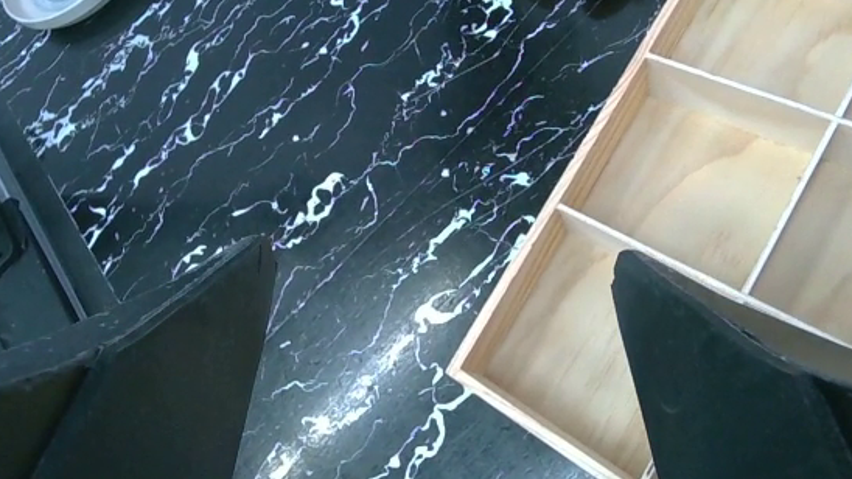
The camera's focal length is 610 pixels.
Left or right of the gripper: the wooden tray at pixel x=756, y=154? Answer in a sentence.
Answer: I'd say right.
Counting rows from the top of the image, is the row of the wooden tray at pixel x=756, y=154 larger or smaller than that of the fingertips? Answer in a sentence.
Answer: The row number is smaller for the wooden tray at pixel x=756, y=154.
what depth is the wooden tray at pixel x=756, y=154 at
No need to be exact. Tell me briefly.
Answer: Approximately 37 cm.
